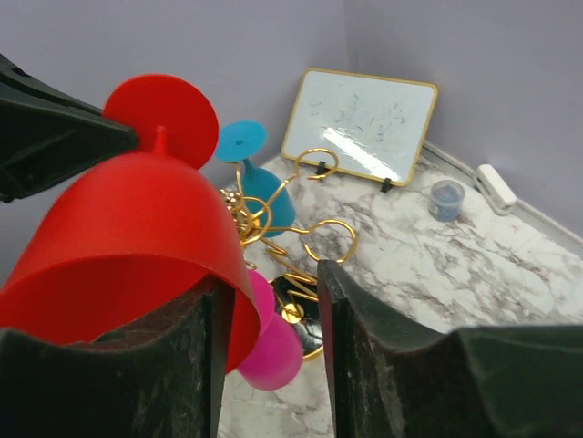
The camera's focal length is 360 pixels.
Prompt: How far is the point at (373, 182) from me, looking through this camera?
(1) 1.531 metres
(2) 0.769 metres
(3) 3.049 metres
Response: 2

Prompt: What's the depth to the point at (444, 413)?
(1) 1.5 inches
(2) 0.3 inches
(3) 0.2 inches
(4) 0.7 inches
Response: 1

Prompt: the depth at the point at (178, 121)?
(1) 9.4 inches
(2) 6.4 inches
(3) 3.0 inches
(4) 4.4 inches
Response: 1

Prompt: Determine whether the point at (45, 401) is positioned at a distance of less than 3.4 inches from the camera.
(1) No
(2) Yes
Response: 2

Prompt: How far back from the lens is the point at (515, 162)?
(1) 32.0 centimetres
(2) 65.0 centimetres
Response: 2

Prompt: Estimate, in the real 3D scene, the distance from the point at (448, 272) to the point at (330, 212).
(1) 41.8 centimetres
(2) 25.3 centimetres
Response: 2

